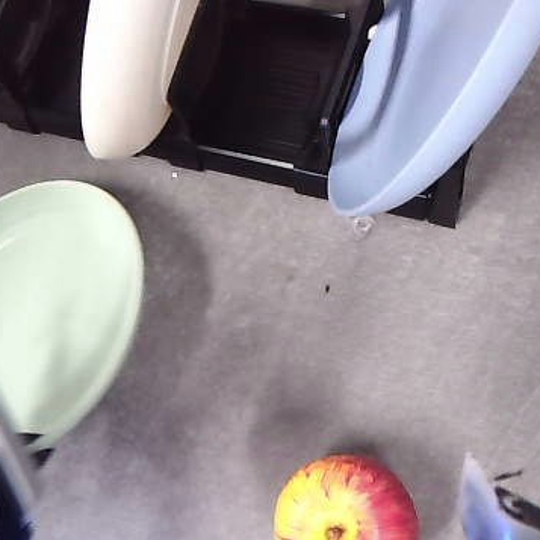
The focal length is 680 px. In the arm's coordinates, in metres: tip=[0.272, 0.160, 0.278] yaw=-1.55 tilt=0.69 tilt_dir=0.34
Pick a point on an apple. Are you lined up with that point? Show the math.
Apple: at (345, 528)
Spot straight below the gripper: (335, 528)
Offset right in the picture ~ 0.005 m
Offset up in the picture ~ 0.000 m
Picture right, in the arm's axes = (cos(yaw), sin(yaw)) = (cos(-1.55), sin(-1.55)) = (0.021, -1.000)
Picture up, in the arm's axes = (-sin(yaw), cos(yaw)) = (1.000, 0.021)
Move = offset right * picture right + offset up * picture up = 0.005 * (0.021, -1.000) + 0.000 * (1.000, 0.021) = (0.000, -0.005) m
New position = tip + move = (0.272, 0.160) + (0.000, -0.005) = (0.272, 0.155) m
Length of the move = sqrt(0.000**2 + (-0.005)**2) = 0.005 m
Lined up (within 0.02 m)? 0.005 < 0.02, so yes
